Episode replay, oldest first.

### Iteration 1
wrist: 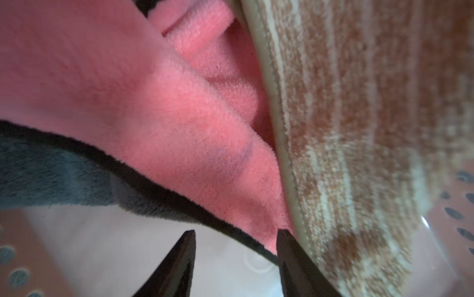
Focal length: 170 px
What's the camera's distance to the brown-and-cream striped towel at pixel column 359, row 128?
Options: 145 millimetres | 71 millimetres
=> 71 millimetres

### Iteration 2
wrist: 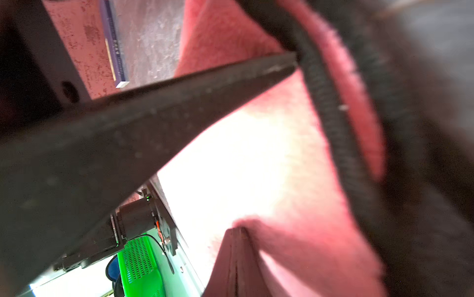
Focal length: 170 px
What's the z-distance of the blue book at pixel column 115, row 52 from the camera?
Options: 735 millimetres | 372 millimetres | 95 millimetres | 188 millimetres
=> 372 millimetres
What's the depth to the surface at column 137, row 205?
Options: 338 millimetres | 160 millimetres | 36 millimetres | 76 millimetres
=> 338 millimetres
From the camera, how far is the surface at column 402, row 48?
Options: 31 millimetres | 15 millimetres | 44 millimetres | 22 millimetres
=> 44 millimetres

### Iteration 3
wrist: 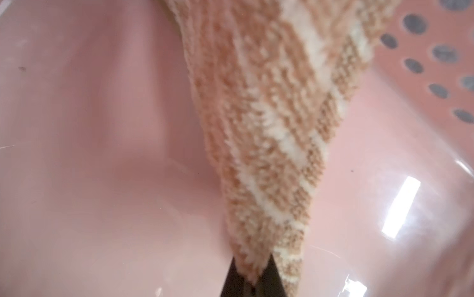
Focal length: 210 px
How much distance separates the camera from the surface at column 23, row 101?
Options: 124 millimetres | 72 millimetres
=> 124 millimetres
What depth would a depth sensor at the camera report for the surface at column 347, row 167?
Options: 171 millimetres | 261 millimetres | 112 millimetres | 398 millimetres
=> 112 millimetres
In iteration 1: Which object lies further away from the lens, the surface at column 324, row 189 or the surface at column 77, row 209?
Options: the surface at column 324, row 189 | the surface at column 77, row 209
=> the surface at column 77, row 209
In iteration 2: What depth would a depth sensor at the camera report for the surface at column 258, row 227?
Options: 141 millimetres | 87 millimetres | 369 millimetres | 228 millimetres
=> 87 millimetres
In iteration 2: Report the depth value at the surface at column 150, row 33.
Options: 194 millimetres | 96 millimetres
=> 194 millimetres
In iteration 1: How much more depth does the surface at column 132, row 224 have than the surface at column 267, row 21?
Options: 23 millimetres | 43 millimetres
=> 43 millimetres
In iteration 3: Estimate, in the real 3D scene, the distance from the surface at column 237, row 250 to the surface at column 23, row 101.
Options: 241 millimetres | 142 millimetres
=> 142 millimetres
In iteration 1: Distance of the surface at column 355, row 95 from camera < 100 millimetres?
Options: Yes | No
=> Yes
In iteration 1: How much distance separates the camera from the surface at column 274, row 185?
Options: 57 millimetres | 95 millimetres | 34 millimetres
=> 95 millimetres
